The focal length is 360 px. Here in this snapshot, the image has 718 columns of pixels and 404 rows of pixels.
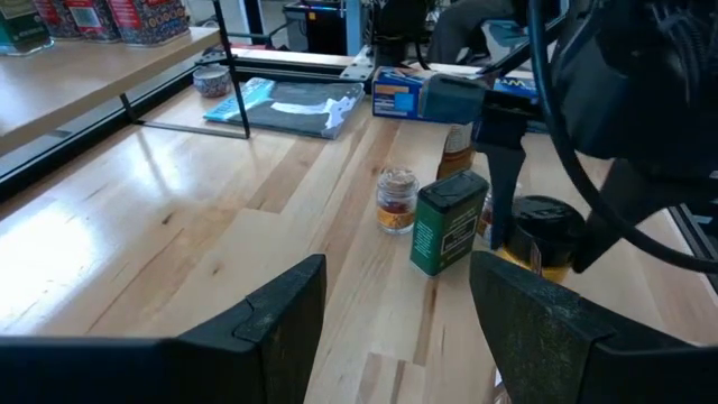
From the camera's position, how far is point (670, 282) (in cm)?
31.8

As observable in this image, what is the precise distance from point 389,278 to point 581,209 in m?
0.23

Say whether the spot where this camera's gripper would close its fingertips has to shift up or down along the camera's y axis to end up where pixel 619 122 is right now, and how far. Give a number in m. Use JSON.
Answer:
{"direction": "up", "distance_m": 0.051}

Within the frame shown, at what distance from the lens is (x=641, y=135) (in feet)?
0.45

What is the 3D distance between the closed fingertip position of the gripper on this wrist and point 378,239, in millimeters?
253

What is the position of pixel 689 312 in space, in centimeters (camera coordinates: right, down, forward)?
(26.9, 8.8, 29.4)

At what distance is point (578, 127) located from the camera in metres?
0.15

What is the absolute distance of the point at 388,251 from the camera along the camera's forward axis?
1.148 ft

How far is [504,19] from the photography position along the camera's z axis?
94.02 inches

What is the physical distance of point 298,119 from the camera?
21.57 inches

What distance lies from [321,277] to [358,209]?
0.30 m

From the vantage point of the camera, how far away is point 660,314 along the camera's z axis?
29.3cm

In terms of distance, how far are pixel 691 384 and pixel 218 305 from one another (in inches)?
12.35

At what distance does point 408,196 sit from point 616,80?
21.9 centimetres

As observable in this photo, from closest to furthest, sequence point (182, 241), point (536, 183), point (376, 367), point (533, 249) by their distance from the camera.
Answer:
1. point (533, 249)
2. point (376, 367)
3. point (182, 241)
4. point (536, 183)

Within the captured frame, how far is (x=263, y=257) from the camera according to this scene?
0.34 meters

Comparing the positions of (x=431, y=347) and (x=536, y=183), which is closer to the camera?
(x=431, y=347)

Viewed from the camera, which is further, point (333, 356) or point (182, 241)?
point (182, 241)

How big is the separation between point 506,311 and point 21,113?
13.47 inches

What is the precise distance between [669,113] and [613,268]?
25.0 centimetres

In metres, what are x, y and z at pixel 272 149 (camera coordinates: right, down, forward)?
(-0.122, -0.075, 0.495)

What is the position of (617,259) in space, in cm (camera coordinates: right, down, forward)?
(24.1, 5.1, 33.8)

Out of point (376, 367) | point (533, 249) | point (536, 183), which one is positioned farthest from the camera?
point (536, 183)

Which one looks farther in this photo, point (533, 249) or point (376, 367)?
point (376, 367)

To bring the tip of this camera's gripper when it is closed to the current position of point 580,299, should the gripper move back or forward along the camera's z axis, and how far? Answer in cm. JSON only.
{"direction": "back", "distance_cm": 3.7}

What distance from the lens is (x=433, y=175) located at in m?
0.45

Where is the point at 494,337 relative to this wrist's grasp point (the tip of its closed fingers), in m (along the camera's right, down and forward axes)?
(0.023, 0.014, -0.020)
